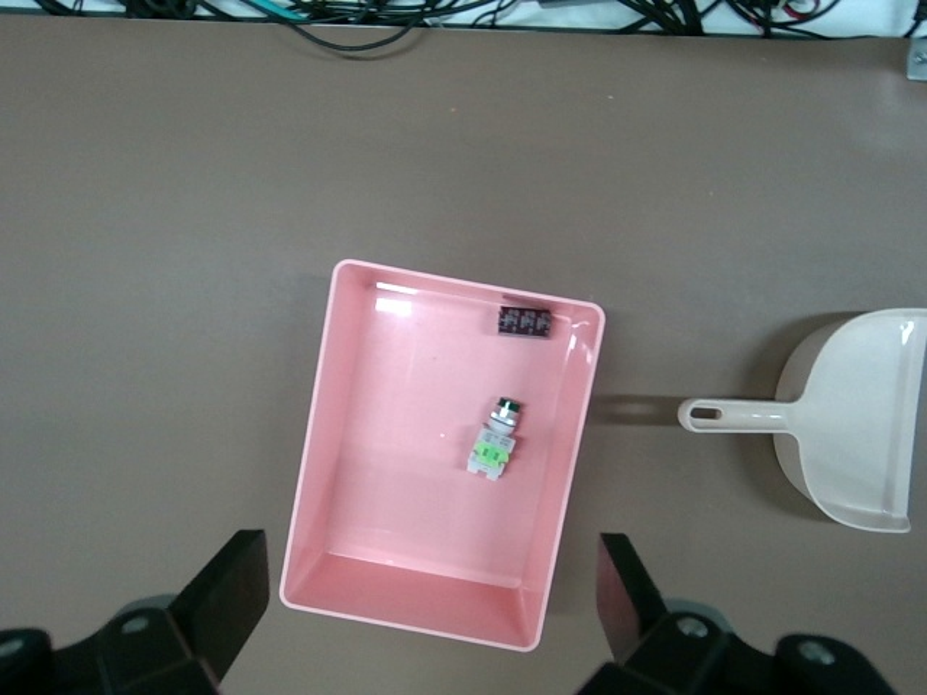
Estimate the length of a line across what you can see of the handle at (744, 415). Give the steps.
Real span ≈ 10.3 cm
Opposite edges: (678, 415), (787, 415)
Span in pixels = 787 - 678 = 109 px
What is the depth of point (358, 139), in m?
0.587
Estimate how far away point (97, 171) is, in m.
0.590
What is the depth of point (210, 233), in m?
0.592
